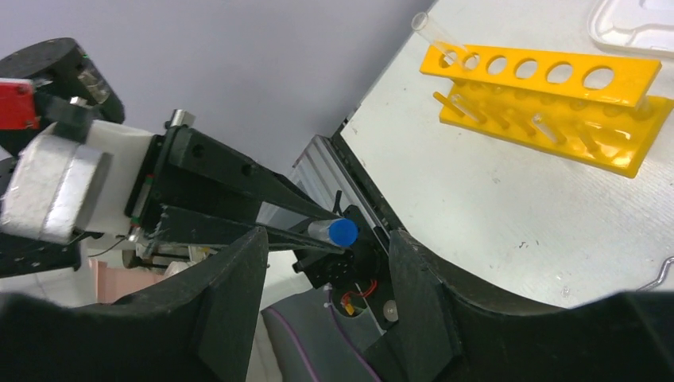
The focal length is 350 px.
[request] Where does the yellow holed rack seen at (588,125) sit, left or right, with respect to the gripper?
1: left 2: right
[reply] 2
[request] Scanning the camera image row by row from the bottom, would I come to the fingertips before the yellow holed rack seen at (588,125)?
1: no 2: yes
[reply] 2
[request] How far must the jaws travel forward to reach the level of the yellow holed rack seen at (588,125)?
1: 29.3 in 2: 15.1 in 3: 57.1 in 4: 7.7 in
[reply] 4
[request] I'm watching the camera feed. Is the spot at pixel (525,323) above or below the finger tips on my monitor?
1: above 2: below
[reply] 2
